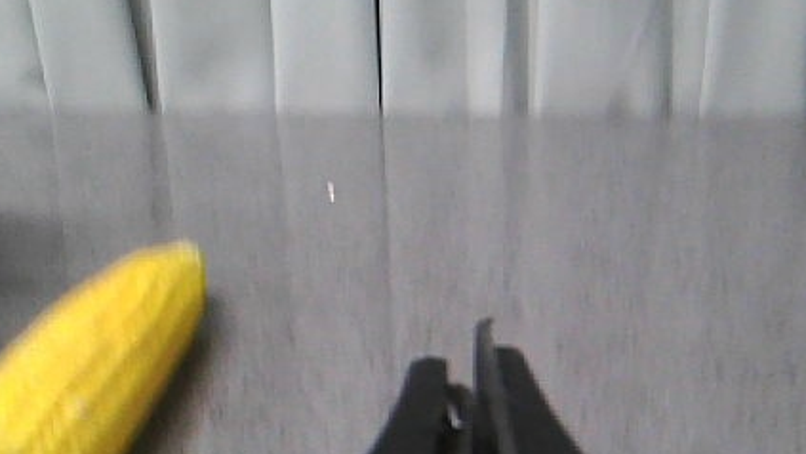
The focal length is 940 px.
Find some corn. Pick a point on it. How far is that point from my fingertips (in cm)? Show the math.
Where the fingertips would meet: pixel (475, 426), depth ≈ 11.7 cm
Corn: pixel (31, 443), depth ≈ 28.2 cm
Forward = object depth - fingertip depth = 28.2 - 11.7 = 16.5 cm
Right of the fingertips ≈ -12.8 cm
Down from the fingertips ≈ 5.0 cm
Total distance = √(forward² + right² + down²) = √(16.5² + (-12.8)² + 5.0²) = 21.5 cm
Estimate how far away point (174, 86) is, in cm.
79.9
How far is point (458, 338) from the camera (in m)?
0.419
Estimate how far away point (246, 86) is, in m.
0.801
